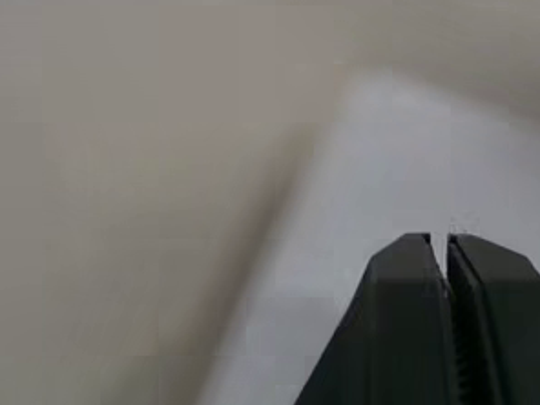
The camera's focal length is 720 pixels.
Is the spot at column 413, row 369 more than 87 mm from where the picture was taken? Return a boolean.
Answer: False
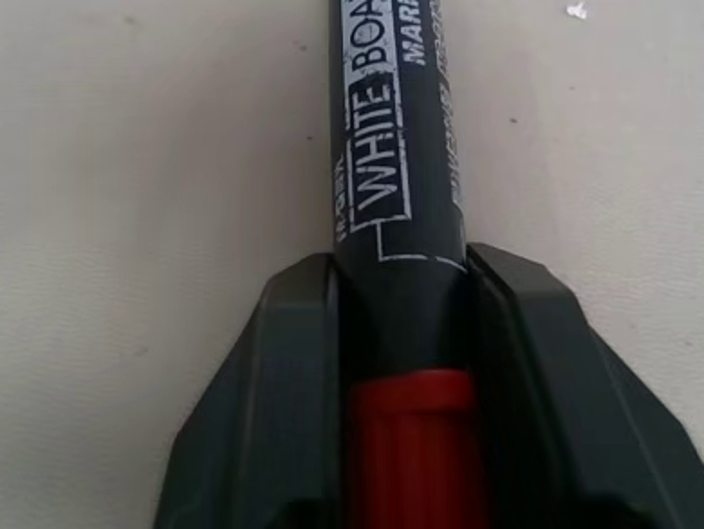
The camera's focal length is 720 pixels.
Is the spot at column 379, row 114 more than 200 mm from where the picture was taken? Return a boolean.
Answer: False
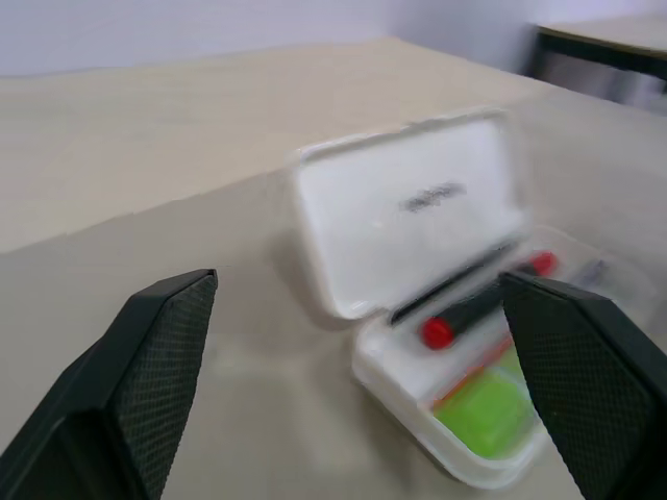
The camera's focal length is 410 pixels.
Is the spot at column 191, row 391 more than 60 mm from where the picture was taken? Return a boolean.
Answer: True
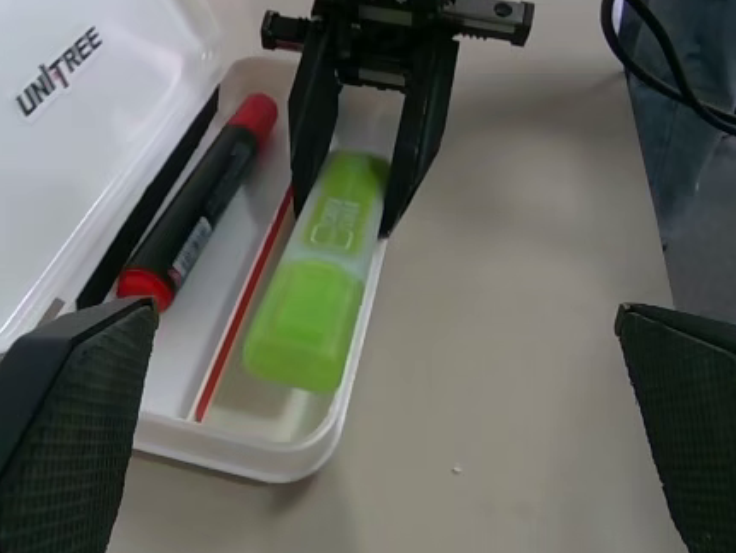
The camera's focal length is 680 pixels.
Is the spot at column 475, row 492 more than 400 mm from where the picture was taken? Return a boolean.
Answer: False
